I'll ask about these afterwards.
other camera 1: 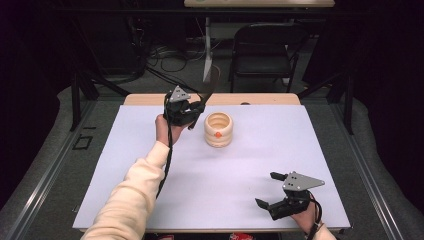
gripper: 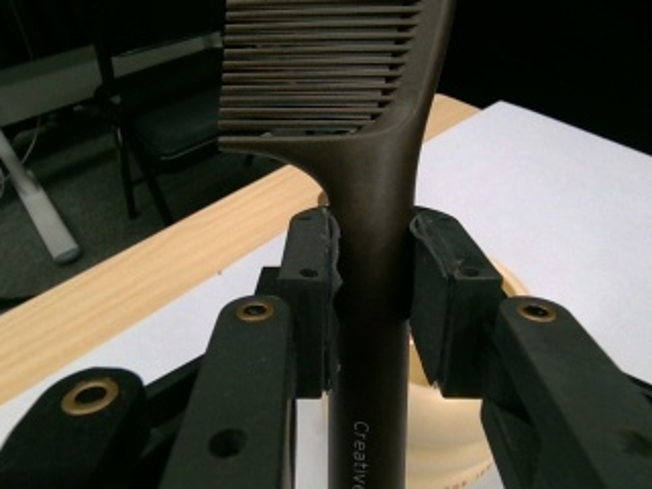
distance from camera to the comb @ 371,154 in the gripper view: 95 mm
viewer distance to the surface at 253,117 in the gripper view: 101 mm
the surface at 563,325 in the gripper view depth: 68 mm
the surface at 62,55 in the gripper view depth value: 1327 mm
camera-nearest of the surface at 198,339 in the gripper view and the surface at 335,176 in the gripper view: the surface at 335,176 in the gripper view
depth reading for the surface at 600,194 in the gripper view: 396 mm
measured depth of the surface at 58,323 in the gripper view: 342 mm
